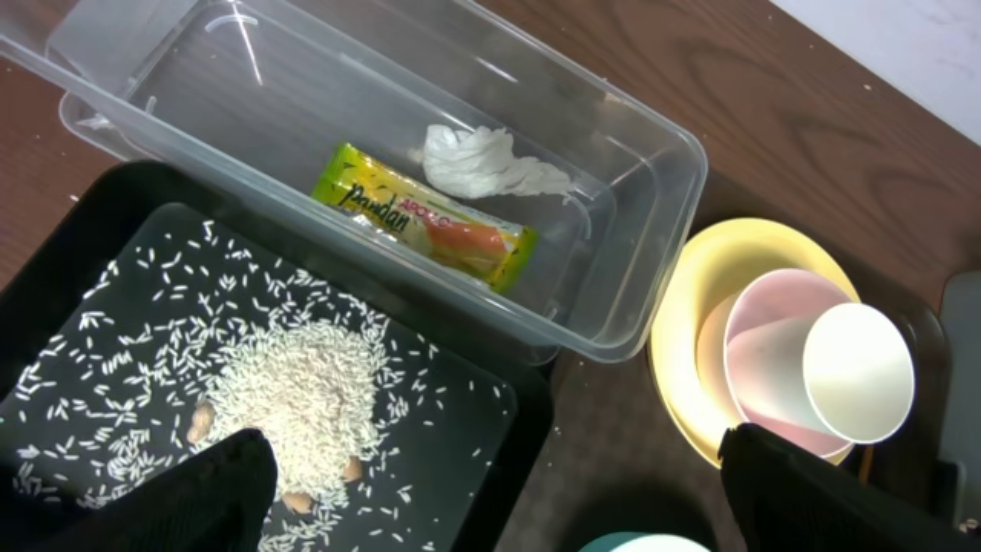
Going from the black tray seen at (100, 230) to the yellow-green snack wrapper seen at (479, 244) in camera left/right, up/down and forward/back terms: 20.5cm to the right, 0.5cm down and 4.2cm forward.
Relative to the white cup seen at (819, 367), the yellow-green snack wrapper is on the left in the image.
The white cup sits, compared with the white tissue, to the right in the photo.
The white cup is the target; the vertical direction the black tray seen at (100, 230) needs to travel in the image is down.
